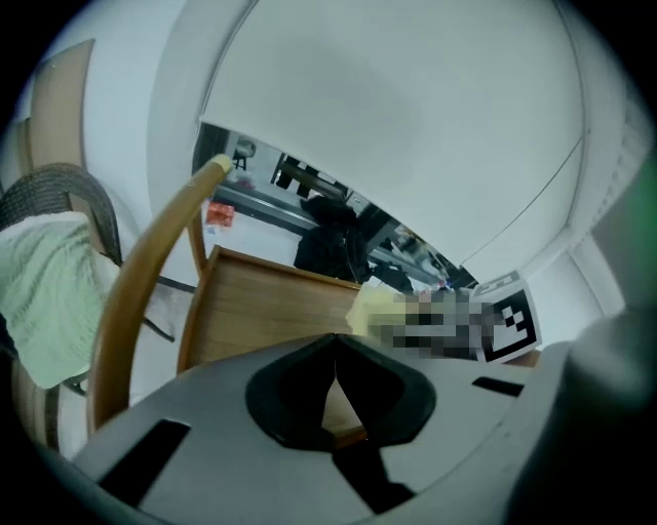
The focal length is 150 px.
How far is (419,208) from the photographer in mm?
639

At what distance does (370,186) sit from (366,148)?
140 mm

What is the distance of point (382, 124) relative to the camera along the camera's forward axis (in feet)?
1.268

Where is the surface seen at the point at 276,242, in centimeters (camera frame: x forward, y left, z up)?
(68.5, 25.4, 8.3)

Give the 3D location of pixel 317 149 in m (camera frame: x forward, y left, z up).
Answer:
(0.435, 0.047, 0.358)

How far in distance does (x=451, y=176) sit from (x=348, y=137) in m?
0.472

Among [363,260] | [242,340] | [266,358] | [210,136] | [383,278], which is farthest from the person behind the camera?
[383,278]

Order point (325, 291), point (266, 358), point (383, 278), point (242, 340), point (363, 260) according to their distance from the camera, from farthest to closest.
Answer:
point (383, 278) → point (363, 260) → point (325, 291) → point (242, 340) → point (266, 358)

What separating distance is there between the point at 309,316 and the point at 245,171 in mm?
1107

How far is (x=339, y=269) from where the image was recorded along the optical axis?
73.1 centimetres

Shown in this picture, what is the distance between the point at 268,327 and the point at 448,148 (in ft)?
2.588

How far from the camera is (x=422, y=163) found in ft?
1.591

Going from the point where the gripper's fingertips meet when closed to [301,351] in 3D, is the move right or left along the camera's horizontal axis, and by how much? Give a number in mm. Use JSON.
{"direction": "left", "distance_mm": 24}

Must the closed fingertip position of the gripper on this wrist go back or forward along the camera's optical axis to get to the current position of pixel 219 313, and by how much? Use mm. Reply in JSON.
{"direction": "forward", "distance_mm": 72}

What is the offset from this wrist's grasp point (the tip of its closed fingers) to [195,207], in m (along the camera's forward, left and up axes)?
(0.004, 0.136, 0.103)

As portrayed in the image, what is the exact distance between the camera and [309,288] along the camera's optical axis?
0.958 feet

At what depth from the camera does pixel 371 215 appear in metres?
0.885

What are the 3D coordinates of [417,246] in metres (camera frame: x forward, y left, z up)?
(1.563, -0.923, 0.153)

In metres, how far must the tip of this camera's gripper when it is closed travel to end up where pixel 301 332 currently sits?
0.154

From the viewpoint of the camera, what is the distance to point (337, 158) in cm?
46.2

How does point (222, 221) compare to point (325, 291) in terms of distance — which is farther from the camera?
point (222, 221)

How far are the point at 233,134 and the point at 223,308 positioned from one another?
897mm

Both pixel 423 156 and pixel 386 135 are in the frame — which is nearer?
pixel 386 135

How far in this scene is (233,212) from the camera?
62.4 centimetres

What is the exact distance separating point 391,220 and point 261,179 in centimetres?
87.5

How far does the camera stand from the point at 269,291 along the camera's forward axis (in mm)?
245

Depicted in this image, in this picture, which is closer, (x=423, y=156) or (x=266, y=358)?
(x=266, y=358)
